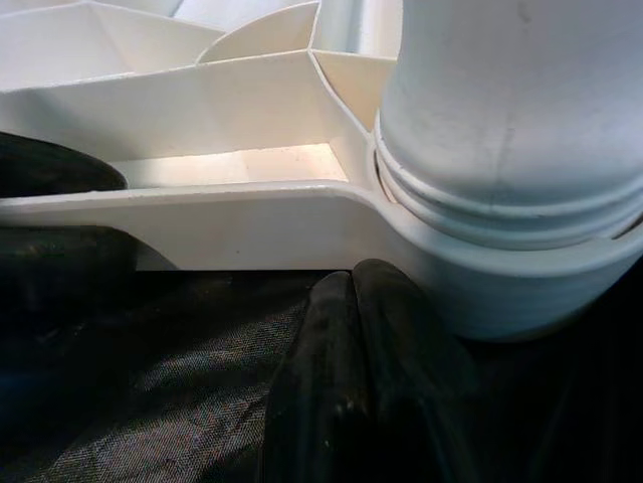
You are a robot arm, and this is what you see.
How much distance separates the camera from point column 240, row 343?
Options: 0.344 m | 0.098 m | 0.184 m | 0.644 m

0.098 m

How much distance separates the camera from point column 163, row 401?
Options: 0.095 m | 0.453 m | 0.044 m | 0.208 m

0.095 m

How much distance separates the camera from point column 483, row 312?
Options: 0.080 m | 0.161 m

0.080 m

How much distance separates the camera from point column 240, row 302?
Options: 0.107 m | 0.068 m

0.107 m

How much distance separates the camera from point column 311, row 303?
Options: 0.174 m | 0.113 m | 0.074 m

0.074 m

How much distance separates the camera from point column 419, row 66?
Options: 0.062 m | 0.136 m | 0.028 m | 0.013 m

0.062 m

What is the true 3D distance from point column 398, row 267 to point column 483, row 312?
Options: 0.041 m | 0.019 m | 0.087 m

0.019 m

